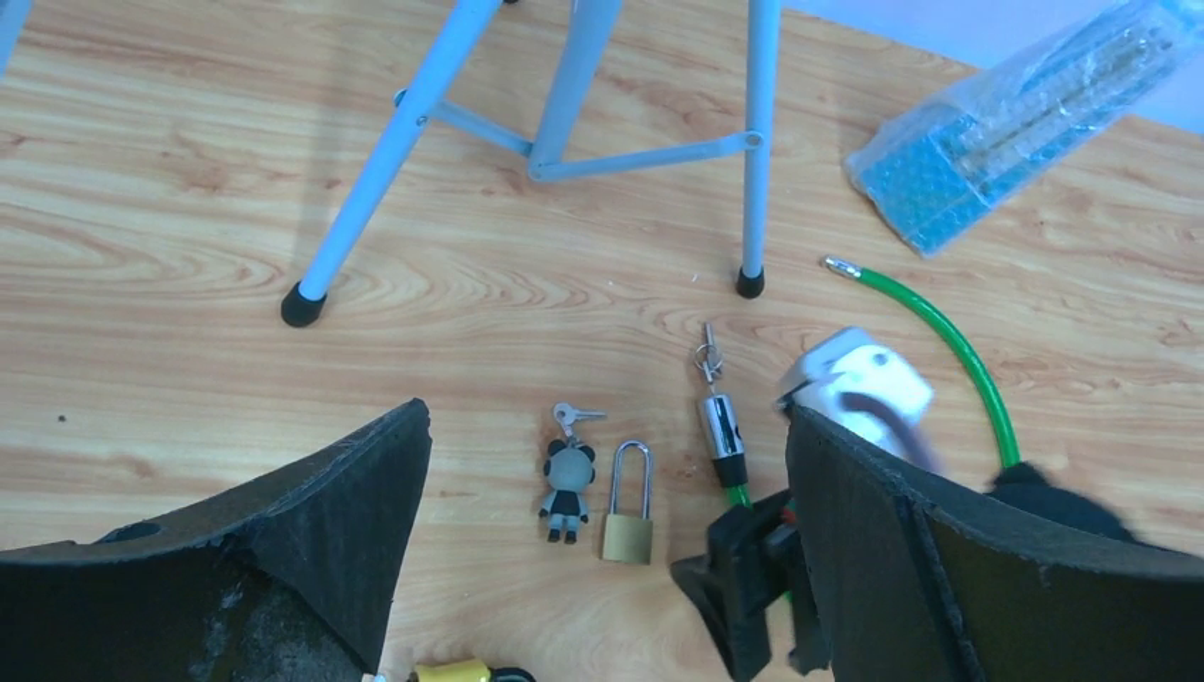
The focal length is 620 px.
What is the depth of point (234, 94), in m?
0.381
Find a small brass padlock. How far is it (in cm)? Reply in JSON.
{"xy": [625, 529], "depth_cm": 35.9}
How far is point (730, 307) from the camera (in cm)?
44.4
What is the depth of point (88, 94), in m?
0.354
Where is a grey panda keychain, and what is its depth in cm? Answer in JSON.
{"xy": [570, 455], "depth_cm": 36.0}
